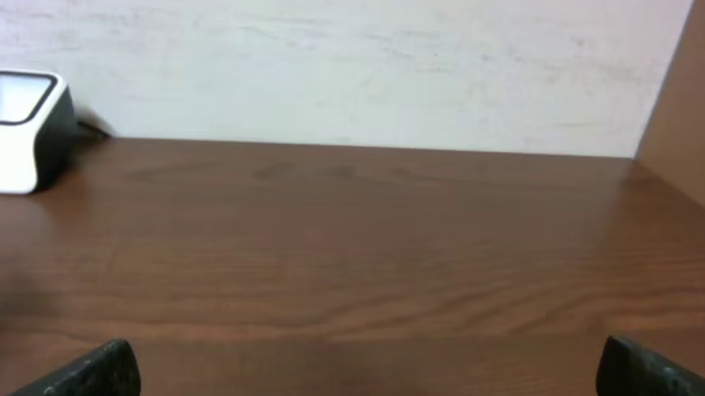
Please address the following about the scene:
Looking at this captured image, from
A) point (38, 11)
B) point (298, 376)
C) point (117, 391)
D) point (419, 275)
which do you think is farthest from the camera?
point (38, 11)

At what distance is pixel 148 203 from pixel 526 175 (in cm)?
45.5

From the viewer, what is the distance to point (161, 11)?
519 mm

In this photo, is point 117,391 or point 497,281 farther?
point 497,281

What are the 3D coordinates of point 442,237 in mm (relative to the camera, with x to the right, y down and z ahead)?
(88, 39, 447)

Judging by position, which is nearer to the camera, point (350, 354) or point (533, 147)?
point (350, 354)

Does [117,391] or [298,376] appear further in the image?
[298,376]

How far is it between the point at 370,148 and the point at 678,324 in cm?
39.7

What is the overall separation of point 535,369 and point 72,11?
0.57m

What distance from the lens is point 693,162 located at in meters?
0.59

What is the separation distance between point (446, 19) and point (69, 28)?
0.43 metres

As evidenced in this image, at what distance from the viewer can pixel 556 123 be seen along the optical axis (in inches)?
25.64

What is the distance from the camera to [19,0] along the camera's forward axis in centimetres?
49.5

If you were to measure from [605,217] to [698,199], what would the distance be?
17.5 centimetres

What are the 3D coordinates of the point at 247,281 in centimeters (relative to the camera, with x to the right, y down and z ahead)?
(-8.3, 6.6, 36.3)

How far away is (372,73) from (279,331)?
372mm

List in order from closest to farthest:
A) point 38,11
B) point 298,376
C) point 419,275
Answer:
point 298,376
point 419,275
point 38,11

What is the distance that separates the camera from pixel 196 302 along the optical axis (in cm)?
33.7

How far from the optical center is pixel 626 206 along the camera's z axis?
0.55 m

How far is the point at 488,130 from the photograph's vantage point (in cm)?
64.3

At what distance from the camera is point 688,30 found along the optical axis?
23.66 inches

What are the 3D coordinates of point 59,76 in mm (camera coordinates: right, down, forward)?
(-306, -127, 485)

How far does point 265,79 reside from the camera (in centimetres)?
56.9
